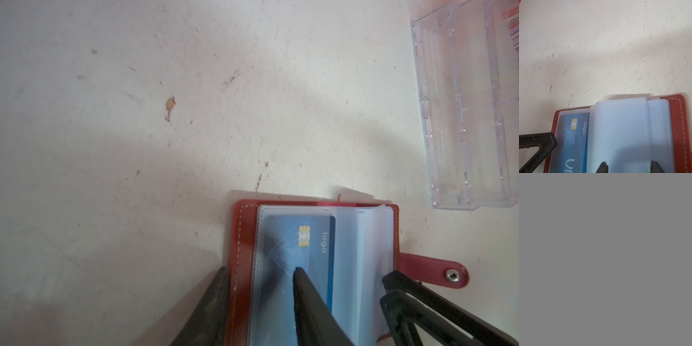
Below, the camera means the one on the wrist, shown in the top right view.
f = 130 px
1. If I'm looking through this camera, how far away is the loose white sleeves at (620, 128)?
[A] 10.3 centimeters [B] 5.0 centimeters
A
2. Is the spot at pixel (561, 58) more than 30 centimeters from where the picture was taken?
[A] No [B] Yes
A
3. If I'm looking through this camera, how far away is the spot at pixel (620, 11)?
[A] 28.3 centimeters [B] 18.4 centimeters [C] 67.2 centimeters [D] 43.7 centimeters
B
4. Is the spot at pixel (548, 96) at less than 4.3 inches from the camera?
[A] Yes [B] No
B
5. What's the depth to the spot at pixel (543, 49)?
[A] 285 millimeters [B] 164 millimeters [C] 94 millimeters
A
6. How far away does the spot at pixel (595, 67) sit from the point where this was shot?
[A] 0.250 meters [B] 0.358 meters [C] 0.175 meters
C
